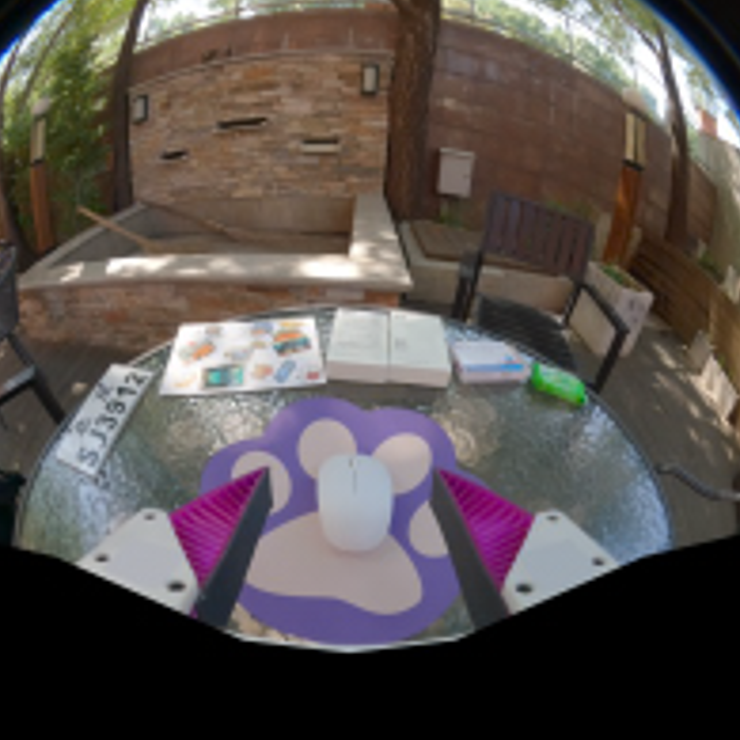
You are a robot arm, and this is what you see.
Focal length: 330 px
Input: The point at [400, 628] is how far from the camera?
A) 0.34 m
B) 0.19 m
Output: B)
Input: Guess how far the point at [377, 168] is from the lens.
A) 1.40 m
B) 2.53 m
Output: B)
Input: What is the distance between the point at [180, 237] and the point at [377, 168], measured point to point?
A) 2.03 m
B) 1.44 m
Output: A)
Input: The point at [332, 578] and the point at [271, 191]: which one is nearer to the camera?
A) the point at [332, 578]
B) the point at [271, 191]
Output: A)
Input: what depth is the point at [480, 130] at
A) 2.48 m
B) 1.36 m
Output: A)
